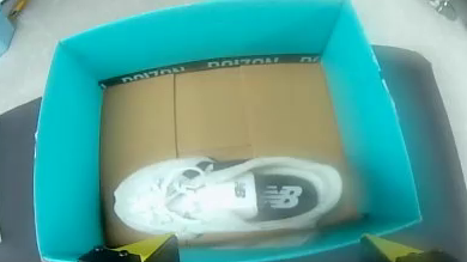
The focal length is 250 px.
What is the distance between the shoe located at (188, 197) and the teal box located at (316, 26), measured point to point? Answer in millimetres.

roughly 287 millimetres

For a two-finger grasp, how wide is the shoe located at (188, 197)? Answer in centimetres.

roughly 7.6 centimetres

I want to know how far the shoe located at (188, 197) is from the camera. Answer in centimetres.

roughly 25.6 centimetres

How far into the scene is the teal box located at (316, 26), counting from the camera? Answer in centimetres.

roughly 33.6 centimetres

